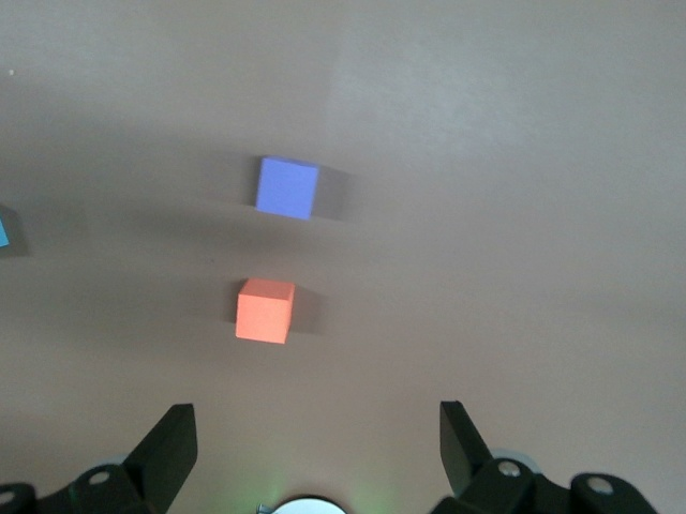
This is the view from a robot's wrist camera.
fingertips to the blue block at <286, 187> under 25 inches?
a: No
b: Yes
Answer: b
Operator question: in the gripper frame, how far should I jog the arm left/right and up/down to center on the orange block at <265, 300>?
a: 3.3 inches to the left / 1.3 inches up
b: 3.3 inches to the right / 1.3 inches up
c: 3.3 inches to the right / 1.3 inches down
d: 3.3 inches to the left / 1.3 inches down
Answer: d
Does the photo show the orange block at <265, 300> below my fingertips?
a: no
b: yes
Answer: a
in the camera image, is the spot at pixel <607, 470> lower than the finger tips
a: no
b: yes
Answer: b
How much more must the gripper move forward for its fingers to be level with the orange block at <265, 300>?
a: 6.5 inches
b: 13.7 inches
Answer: b
